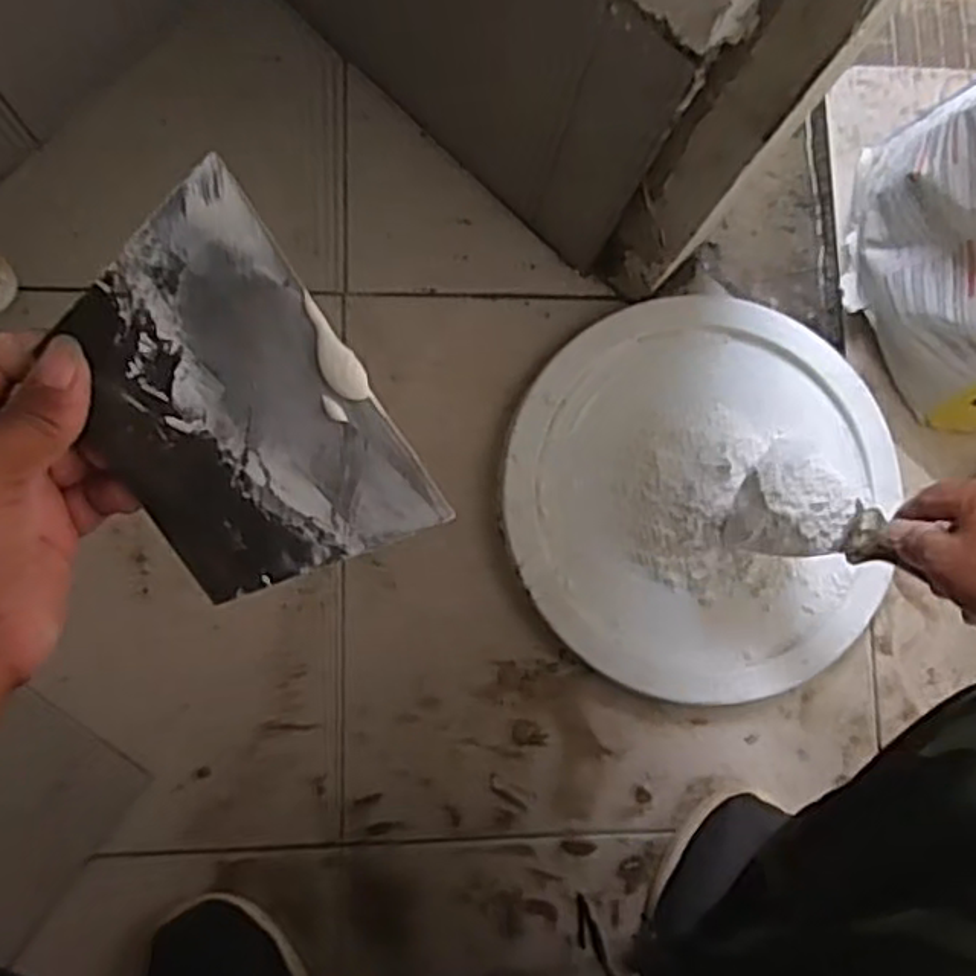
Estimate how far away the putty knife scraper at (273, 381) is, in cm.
34.1
